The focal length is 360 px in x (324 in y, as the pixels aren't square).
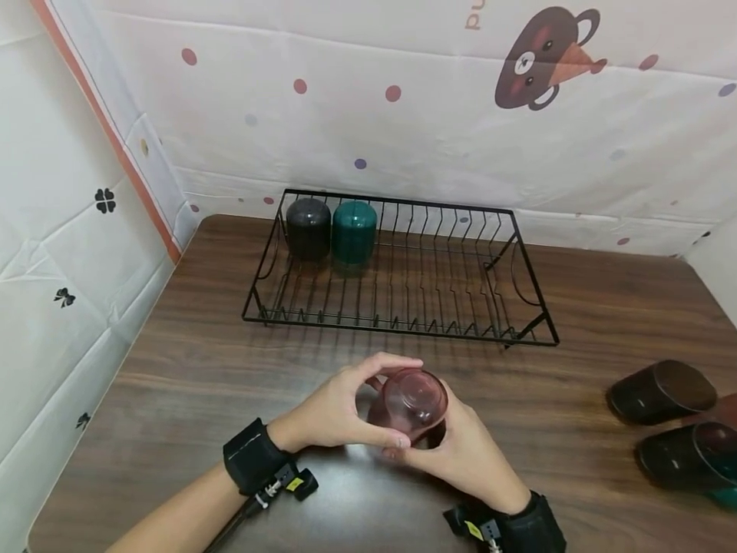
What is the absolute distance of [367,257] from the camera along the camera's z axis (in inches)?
24.62

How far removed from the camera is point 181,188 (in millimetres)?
664

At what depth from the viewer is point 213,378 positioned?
1.620ft

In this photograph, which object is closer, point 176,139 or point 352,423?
point 352,423

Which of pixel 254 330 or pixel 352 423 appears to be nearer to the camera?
pixel 352 423

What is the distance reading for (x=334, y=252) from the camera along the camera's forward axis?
0.611m

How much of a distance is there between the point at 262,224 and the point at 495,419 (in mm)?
547

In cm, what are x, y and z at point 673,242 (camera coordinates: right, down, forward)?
(59.5, -7.4, 72.0)

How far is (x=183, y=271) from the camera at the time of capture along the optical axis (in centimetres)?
60.4

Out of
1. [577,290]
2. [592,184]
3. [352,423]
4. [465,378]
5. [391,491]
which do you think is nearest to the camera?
[352,423]

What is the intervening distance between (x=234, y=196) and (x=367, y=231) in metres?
0.281

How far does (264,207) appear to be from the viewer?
0.671 meters

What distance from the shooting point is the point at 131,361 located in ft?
1.635

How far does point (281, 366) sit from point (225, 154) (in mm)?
387

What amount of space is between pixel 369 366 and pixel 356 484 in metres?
0.181

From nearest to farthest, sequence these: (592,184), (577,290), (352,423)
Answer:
1. (352,423)
2. (592,184)
3. (577,290)

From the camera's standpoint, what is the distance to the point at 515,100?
0.469 meters

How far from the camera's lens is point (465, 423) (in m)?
0.390

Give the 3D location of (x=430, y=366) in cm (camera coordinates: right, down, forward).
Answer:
(9.4, 15.3, 54.8)

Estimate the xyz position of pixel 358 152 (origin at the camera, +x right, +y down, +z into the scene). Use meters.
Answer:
(-0.015, -0.213, 0.549)

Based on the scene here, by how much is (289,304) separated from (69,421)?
374mm

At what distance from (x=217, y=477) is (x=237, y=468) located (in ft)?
0.088
